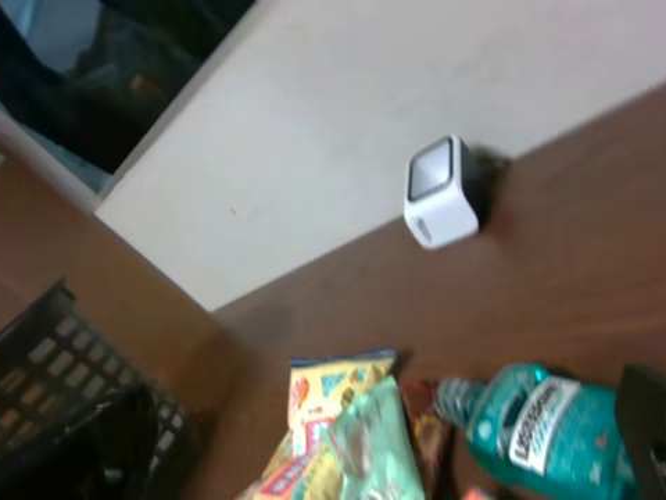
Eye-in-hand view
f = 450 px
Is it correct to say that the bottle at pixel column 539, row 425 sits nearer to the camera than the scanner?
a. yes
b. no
a.

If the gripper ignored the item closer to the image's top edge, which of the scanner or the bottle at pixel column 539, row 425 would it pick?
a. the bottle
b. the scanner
a.

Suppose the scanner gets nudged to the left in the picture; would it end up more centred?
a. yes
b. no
a.

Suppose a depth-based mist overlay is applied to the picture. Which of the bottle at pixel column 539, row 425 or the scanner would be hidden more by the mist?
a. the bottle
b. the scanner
b.

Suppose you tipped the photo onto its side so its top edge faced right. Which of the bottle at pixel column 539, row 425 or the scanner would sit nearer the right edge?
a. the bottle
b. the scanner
b.

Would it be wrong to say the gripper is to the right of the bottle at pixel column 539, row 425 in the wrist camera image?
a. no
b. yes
b.

